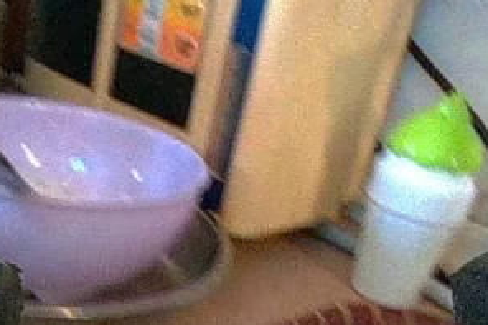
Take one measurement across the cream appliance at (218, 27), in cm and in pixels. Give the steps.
Physical size ≈ 23.7 cm
Edge pixels: (35, 12), (404, 44)
Apparent size = √((404 − 35)² + (44 − 12)²) = 370 px
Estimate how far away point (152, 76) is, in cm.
36.8
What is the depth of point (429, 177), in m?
0.33
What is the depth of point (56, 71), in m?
0.43
